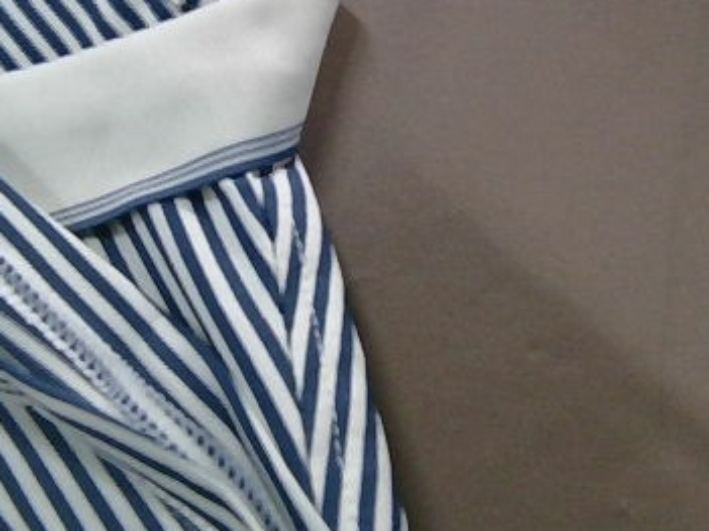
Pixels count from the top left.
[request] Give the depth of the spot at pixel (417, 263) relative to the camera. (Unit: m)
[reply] 0.206 m.
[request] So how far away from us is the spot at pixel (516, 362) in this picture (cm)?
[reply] 20.3 cm.
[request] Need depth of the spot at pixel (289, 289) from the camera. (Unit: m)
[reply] 0.197 m.
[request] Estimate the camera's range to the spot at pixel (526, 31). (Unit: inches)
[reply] 8.1 in.
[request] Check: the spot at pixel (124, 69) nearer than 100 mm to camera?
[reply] No.
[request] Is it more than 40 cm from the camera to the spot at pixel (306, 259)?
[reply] No.
